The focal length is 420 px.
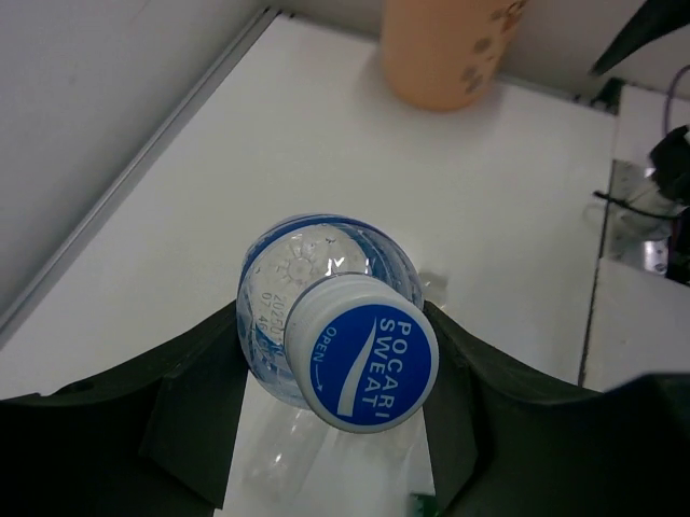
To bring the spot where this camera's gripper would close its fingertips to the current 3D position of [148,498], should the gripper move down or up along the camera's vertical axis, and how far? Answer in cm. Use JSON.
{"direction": "down", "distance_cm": 2.5}

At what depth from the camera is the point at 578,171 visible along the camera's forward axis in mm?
701

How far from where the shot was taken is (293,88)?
0.775m

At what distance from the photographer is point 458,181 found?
68.4cm

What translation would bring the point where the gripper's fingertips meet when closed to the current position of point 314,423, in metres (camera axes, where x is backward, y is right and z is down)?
(-0.357, -0.035, 0.180)

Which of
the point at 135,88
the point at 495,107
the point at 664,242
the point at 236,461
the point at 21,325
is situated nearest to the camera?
the point at 236,461

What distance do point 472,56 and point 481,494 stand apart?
69.4 cm

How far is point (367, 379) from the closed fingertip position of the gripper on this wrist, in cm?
6.1

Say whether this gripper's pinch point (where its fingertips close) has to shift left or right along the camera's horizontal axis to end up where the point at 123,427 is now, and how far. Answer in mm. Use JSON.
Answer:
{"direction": "left", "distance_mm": 29}

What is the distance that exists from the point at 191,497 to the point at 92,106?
679 mm

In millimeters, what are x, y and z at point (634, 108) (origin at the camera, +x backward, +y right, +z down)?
(-770, 525, -278)

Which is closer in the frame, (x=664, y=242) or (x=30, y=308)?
(x=30, y=308)

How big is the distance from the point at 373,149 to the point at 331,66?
0.222 meters

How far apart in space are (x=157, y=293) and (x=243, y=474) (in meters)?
0.264

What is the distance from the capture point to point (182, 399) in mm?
89

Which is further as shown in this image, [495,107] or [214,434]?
[495,107]

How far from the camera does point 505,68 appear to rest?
847mm

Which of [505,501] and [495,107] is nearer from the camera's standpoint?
[505,501]

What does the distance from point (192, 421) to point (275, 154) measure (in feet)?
2.125

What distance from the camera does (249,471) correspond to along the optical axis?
48.1cm

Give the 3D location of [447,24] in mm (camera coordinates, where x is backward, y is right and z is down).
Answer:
(-599, 141, -336)

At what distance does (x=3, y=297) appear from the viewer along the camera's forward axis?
58.0 centimetres

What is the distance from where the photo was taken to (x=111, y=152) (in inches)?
26.45

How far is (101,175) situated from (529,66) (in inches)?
31.74

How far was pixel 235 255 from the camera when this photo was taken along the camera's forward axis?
610mm

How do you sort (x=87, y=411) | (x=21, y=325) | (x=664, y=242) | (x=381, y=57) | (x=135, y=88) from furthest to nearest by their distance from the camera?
(x=381, y=57) → (x=135, y=88) → (x=664, y=242) → (x=21, y=325) → (x=87, y=411)

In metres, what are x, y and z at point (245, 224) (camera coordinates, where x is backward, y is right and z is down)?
(-0.635, -0.156, -0.052)
